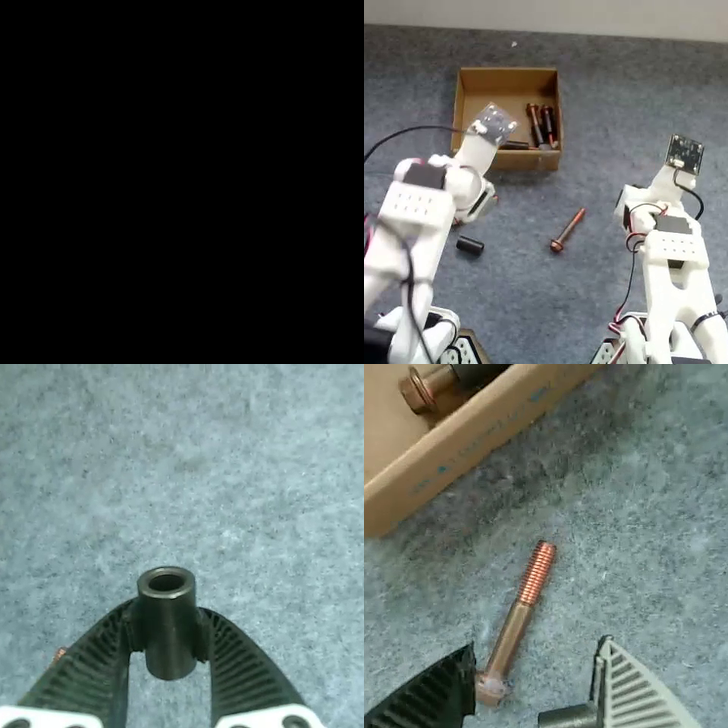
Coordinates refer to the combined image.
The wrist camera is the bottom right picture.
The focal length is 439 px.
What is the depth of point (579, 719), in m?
0.18
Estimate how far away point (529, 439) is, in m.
0.19
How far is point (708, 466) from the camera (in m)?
0.18
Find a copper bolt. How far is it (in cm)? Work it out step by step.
Location: (514, 625)
Opposite edges: (484, 704), (543, 540)
Apparent size = √((543 − 484)² + (704 − 540)²) = 174 px
True size ≈ 7.4 cm
Depth = focal length × true size / apparent size = 439 × 7.4 / 174 = 18.7 cm
